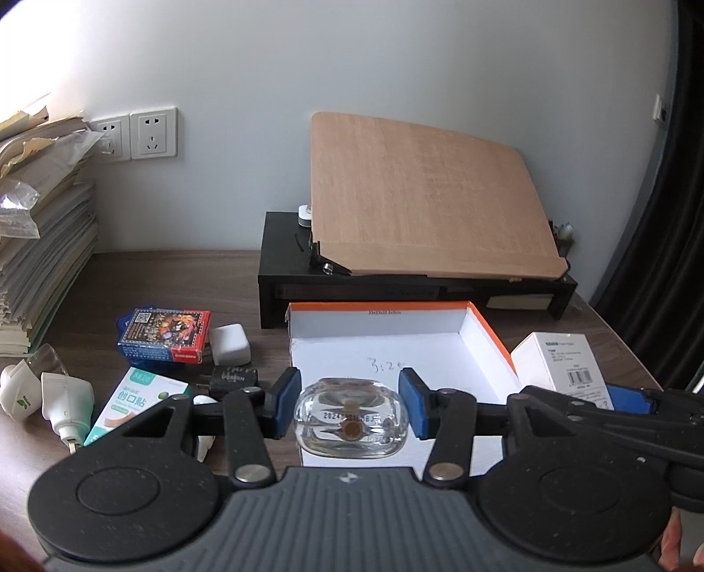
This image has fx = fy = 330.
Query: Roughly how far is pixel (319,169) from pixel (137,200) in the actual scene, in centimetres?
Result: about 33.1 cm
Query: In terms of depth, which comes first from the camera: pixel (319,169) or pixel (629,317)?
Result: pixel (319,169)
Query: Which has the lower depth value, pixel (206,330) or pixel (504,110)?
Result: pixel (206,330)
